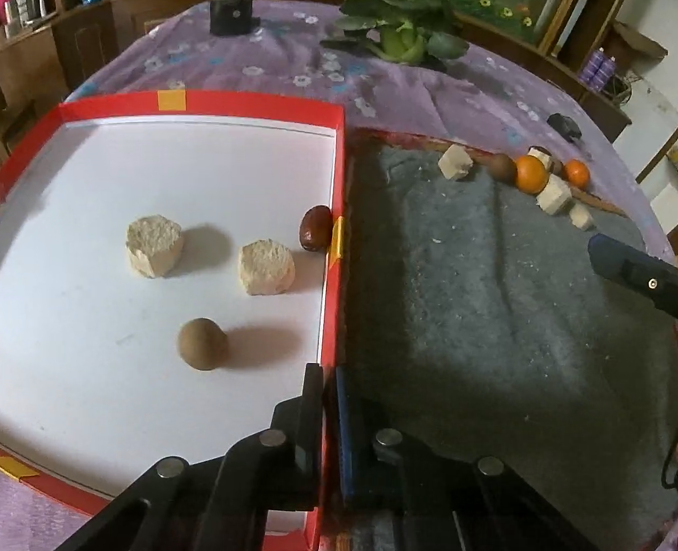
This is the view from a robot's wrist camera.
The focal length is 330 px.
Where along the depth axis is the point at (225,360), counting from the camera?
13.7 cm.
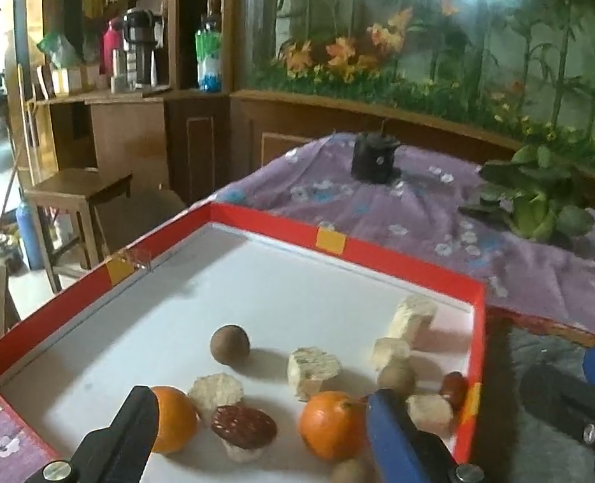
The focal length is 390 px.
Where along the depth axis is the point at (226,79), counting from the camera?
141.1 cm.
